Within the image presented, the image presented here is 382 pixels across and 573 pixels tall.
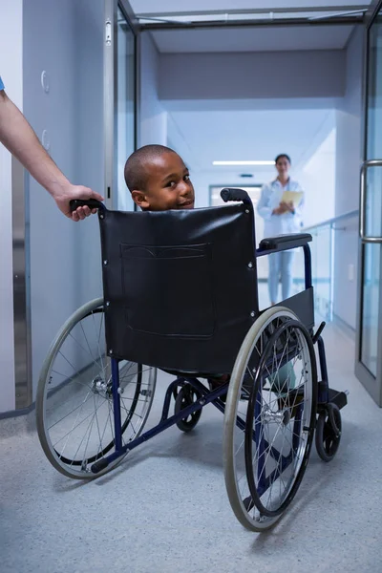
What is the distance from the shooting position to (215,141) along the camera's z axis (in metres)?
8.35

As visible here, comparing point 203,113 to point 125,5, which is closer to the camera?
point 125,5

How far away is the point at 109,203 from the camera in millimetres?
2121

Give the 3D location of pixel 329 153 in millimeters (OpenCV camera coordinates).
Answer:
(2374, -2276, 9344)

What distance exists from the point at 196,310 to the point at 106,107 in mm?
1218

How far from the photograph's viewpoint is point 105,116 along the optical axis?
2.11m

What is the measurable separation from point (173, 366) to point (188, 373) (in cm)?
14

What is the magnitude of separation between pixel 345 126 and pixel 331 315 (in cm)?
163

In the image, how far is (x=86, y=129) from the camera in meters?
2.43

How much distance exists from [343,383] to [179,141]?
6.08 meters

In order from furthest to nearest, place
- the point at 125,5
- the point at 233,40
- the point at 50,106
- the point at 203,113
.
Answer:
the point at 203,113
the point at 233,40
the point at 125,5
the point at 50,106

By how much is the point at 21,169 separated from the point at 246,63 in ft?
10.5

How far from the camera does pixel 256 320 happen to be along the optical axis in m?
1.10

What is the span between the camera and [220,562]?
1.04 m

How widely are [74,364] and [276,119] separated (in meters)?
5.40

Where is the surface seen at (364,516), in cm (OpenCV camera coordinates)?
(39, 51, 122)

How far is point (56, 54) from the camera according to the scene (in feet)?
6.63

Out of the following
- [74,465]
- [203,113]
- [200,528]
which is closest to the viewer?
[200,528]

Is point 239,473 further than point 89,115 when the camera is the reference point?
No

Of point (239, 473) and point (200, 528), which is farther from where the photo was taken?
point (239, 473)

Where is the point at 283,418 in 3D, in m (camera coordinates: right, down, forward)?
(0.21, 0.30, 1.26)

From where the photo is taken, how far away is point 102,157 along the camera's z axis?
9.00 ft

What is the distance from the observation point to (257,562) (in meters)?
1.04
